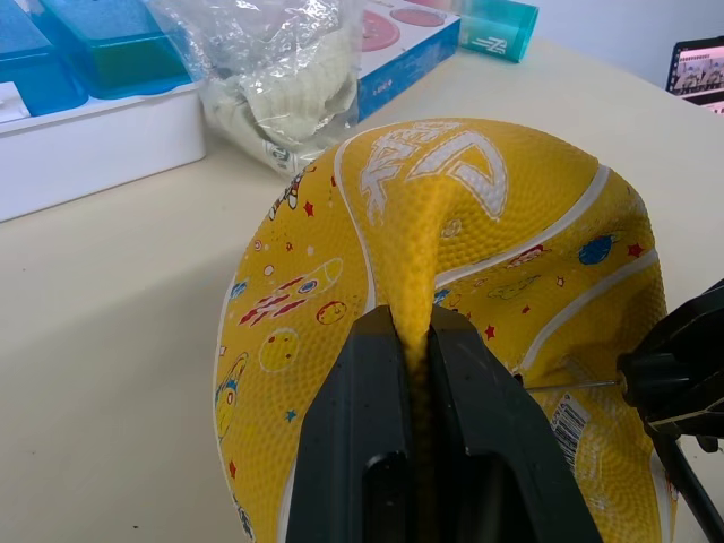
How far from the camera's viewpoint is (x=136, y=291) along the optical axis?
257 mm

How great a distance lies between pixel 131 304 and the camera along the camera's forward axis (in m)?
0.250

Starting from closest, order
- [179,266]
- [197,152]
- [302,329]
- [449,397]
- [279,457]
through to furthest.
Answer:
[449,397] < [279,457] < [302,329] < [179,266] < [197,152]

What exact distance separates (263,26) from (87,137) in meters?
0.136

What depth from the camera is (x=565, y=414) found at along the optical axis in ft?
0.499

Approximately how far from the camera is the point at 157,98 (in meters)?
0.294

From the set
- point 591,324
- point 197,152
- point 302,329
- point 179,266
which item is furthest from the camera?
point 197,152

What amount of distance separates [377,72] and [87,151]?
244mm

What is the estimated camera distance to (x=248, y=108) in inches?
11.89

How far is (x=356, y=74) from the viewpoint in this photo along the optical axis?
354 millimetres

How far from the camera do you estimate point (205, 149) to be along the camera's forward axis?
34.9cm

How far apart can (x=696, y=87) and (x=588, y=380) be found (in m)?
0.843

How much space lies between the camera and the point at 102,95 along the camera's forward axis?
27.4cm

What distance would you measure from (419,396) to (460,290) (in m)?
0.050

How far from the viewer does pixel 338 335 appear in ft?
0.382

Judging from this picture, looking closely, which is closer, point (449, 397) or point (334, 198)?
point (449, 397)

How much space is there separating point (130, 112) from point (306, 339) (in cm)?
24.9

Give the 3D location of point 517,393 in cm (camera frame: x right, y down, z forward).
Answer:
(2.3, 1.8, 6.5)

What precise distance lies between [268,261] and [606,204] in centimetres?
11.5

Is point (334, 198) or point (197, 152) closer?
point (334, 198)

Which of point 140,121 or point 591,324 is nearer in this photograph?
point 591,324

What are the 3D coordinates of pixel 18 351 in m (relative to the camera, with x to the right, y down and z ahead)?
(-0.179, 0.040, 0.224)

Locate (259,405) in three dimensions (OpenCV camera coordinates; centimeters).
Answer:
(-2.8, 3.6, 11.9)
